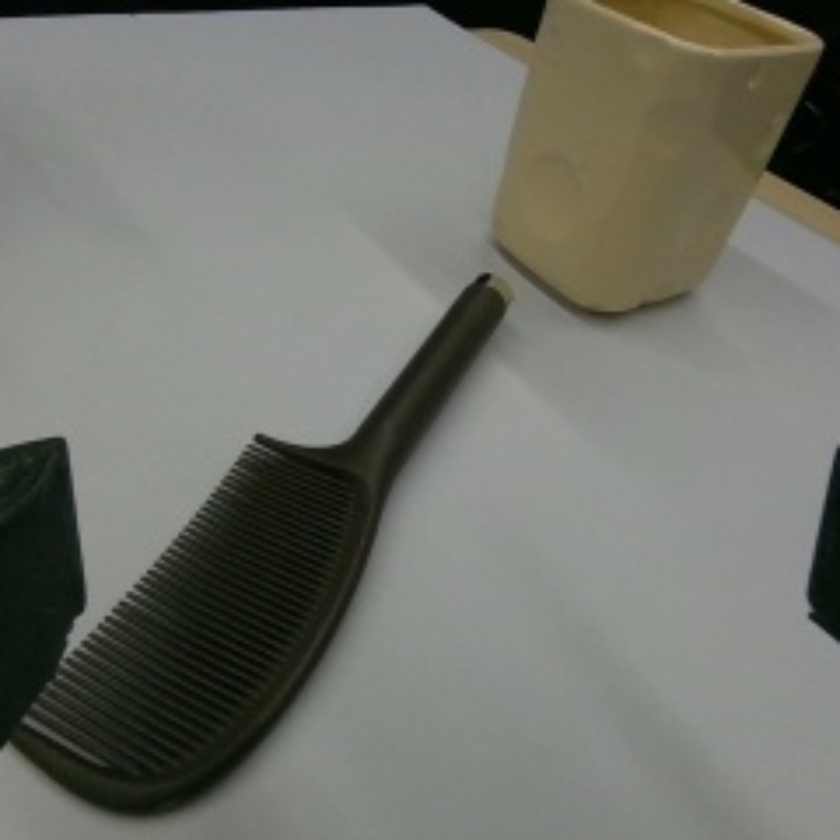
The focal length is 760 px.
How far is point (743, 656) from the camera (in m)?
0.21
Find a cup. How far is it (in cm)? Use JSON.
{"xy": [652, 145], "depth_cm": 26.1}
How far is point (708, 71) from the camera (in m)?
0.24
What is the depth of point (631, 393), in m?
0.29
